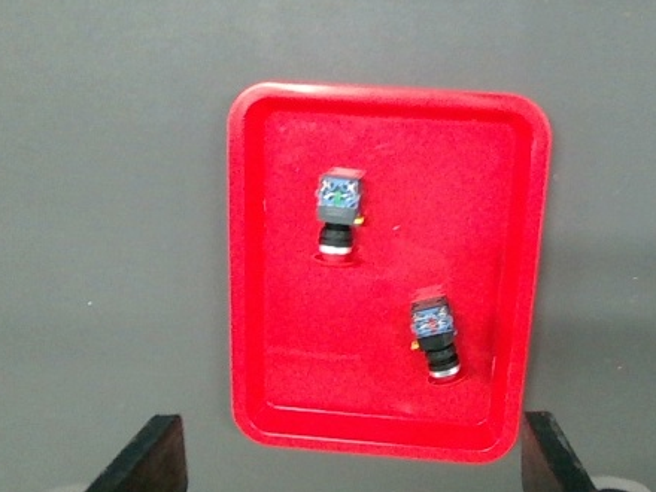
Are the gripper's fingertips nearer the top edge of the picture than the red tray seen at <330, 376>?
No.
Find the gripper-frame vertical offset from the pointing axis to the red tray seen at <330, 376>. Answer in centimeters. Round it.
It's 11 centimeters down in the gripper's frame.
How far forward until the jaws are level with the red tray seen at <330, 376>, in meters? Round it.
That'd be 0.38 meters.
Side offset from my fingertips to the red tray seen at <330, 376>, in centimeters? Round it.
I'd say 5 centimeters to the left.
